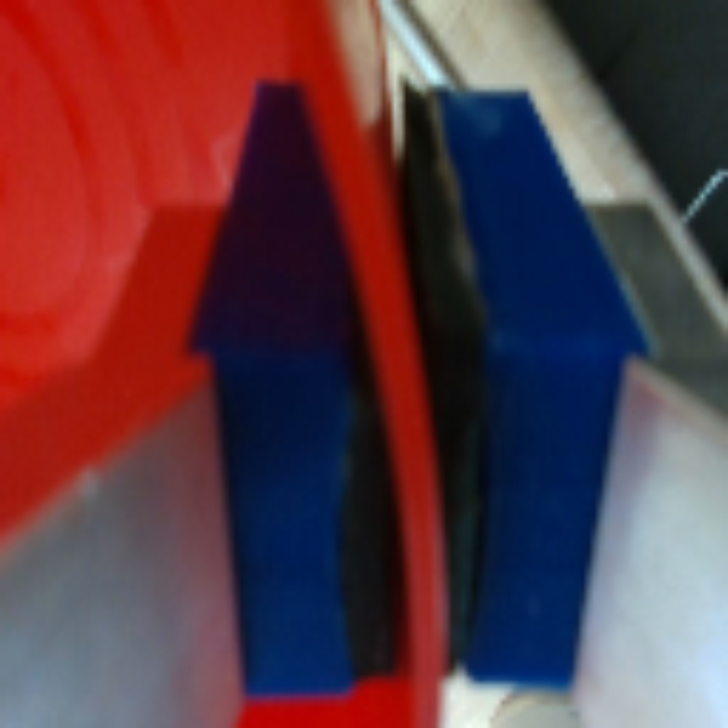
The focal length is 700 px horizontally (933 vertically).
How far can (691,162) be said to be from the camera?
0.34 meters

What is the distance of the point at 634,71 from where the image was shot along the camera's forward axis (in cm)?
33.7

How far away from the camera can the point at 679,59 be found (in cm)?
33.3

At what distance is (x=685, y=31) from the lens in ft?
1.09

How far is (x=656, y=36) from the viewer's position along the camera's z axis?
0.33m

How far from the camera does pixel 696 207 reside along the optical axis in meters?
0.34

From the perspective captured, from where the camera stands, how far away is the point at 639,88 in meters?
0.34
